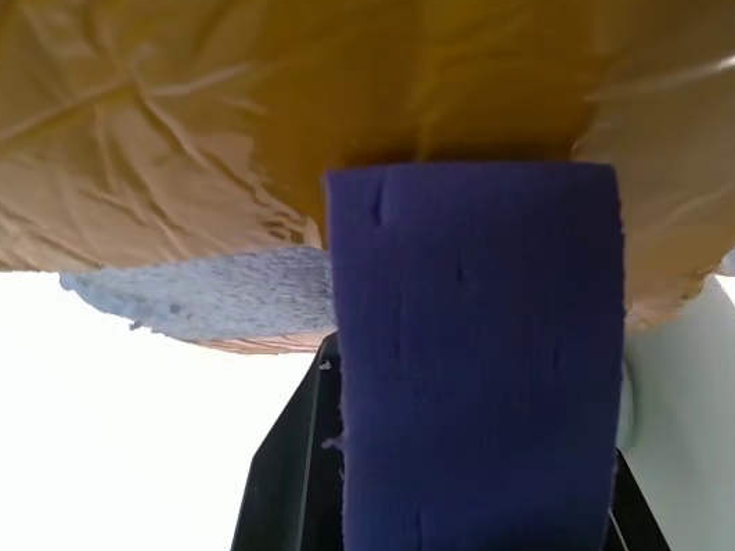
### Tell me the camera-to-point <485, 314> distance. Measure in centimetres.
5.3 cm

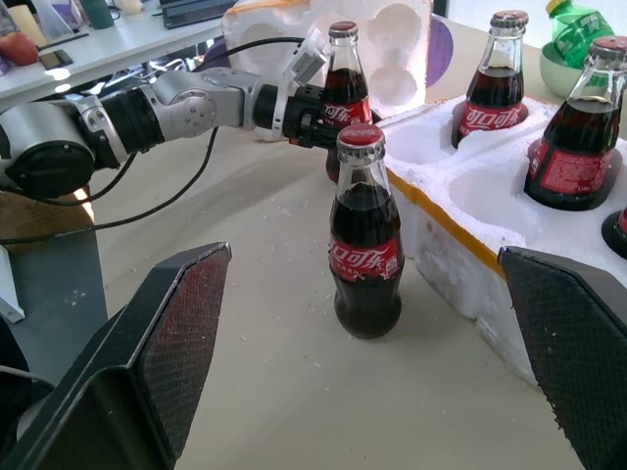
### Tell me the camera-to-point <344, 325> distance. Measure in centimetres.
32.5 cm

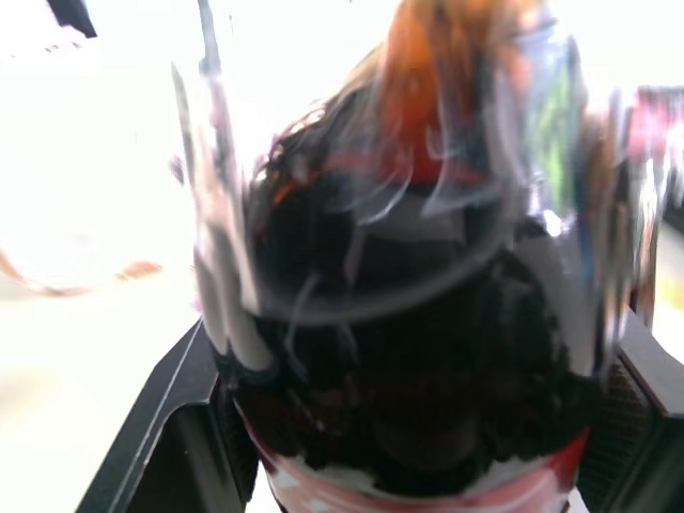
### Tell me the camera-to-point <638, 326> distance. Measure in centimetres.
6.9 cm

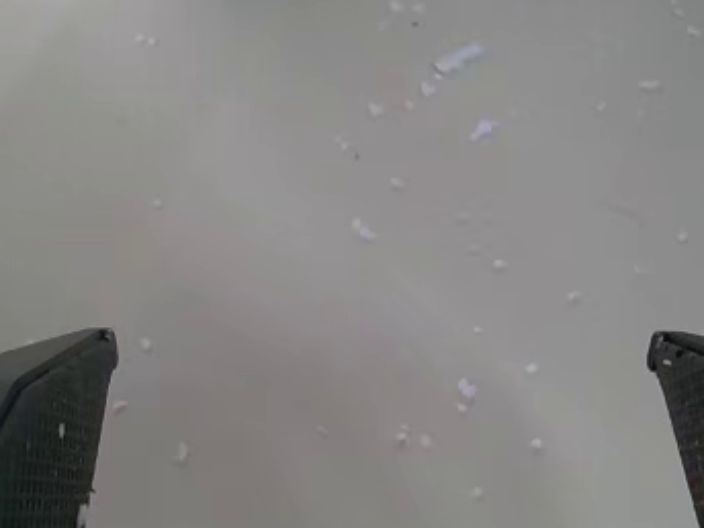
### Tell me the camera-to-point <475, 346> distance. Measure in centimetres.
19.2 cm

